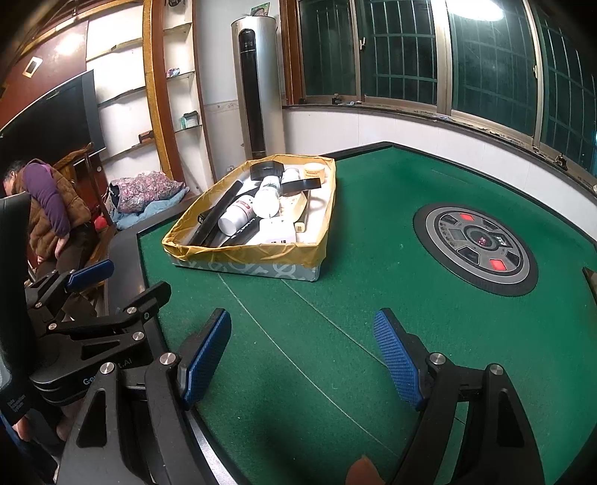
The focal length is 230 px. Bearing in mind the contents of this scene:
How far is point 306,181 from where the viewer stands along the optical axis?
0.304 m

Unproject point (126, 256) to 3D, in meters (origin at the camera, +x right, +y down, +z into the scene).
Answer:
(-0.250, 0.004, 0.262)

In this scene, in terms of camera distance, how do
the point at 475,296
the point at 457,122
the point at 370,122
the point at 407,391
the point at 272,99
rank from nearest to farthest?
1. the point at 407,391
2. the point at 475,296
3. the point at 457,122
4. the point at 370,122
5. the point at 272,99

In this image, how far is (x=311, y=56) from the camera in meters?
1.405

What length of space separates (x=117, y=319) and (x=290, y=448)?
0.429 feet

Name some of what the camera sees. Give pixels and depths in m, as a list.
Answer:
- round control panel (476, 248): 0.245 m
- small jar (314, 171): 0.388 m
- green felt (336, 317): 0.191 m

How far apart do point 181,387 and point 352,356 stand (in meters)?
0.133

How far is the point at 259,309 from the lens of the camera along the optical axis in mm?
203

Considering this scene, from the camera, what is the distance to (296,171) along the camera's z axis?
0.382 metres

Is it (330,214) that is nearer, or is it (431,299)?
(431,299)

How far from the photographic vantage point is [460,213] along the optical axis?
31.9 centimetres

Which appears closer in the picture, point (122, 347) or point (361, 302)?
point (122, 347)

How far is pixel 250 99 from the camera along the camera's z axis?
1.410m

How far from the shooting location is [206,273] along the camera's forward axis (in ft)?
0.797

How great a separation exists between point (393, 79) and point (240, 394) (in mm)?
1789

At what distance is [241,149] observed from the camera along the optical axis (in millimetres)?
1894

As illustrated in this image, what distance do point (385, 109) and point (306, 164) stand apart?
116.7 cm

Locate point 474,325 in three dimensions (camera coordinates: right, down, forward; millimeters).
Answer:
(164, 68, 162)
